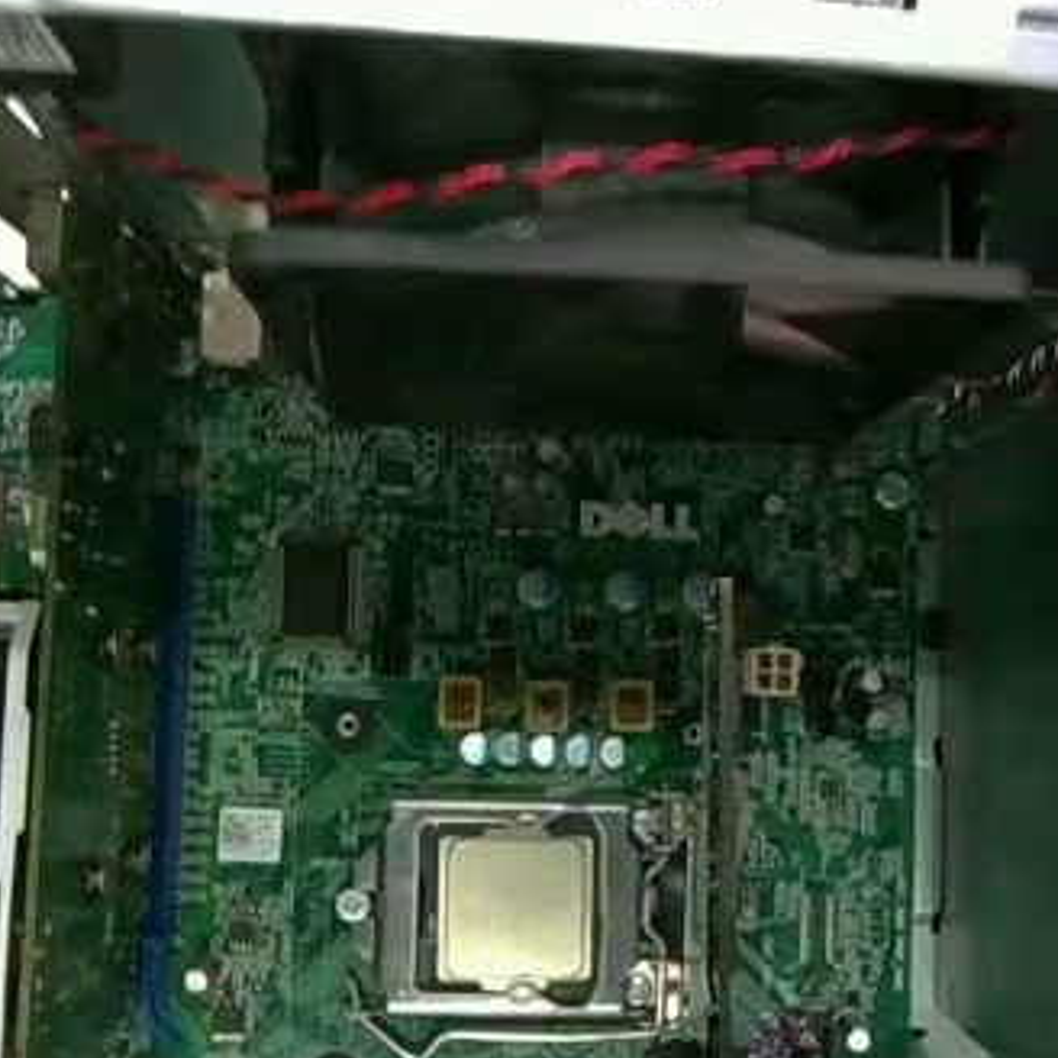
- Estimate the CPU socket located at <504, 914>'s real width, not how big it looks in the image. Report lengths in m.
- 0.062 m
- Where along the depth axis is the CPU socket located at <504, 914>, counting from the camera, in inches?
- 10.6 in
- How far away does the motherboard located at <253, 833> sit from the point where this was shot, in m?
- 0.272 m
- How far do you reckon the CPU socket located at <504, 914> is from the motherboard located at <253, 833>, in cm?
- 5.6 cm
